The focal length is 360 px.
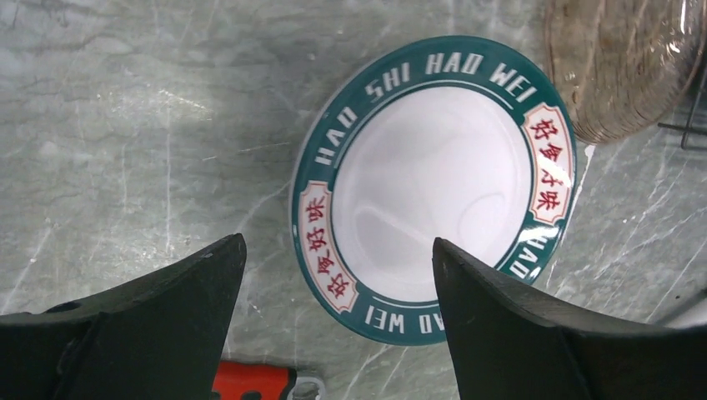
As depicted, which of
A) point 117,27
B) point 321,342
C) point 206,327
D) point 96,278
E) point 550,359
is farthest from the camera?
point 321,342

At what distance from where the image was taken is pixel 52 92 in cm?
18.0

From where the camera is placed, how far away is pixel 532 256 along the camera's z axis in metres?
0.27

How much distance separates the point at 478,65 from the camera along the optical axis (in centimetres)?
21.1

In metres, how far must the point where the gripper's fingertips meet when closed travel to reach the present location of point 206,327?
0.06

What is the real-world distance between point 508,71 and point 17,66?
0.856 ft

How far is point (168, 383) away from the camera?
0.289 feet

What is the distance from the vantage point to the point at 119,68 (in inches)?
7.29

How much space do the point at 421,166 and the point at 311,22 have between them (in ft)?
0.36

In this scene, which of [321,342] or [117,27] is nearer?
[117,27]

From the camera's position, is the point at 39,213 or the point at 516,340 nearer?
the point at 516,340

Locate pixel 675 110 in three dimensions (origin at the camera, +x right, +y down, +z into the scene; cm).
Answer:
(28.3, -8.0, 31.1)

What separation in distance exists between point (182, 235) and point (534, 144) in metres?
0.24

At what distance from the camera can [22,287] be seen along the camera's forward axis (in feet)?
0.66

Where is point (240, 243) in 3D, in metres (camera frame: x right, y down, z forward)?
(-0.046, 0.017, 0.148)

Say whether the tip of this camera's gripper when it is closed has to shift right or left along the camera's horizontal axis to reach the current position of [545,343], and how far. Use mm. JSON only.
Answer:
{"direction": "right", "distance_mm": 39}

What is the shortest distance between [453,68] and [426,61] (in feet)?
0.07

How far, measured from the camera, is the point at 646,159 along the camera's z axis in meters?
0.32

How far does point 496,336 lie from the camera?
0.08m

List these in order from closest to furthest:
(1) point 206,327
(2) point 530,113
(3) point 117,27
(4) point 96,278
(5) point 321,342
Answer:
(1) point 206,327, (3) point 117,27, (4) point 96,278, (2) point 530,113, (5) point 321,342

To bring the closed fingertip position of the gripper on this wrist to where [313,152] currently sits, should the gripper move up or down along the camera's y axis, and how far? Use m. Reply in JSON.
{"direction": "up", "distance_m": 0.044}

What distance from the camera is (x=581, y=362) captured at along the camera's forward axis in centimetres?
5.3

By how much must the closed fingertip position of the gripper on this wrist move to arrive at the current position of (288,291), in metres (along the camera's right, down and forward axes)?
(-0.038, 0.044, 0.100)

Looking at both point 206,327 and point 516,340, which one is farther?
point 206,327

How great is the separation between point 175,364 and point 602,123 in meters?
0.34

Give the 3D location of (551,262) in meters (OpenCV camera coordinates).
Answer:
(0.177, 0.054, 0.318)

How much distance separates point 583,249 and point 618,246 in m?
0.04
